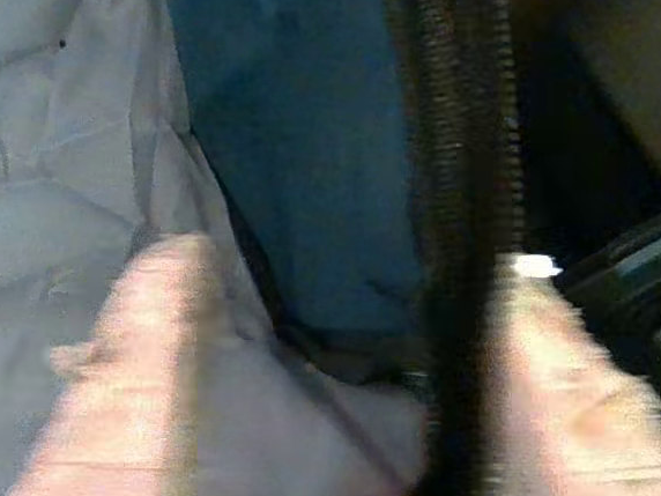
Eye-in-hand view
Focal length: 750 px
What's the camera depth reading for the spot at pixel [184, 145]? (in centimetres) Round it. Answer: Approx. 27 centimetres.
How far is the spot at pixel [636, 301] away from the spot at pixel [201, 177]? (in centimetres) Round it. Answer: Approx. 15 centimetres.
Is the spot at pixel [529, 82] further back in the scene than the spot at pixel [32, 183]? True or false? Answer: True.
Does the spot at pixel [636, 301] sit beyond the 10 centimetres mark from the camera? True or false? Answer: True.
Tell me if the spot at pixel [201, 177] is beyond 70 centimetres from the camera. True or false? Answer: False.
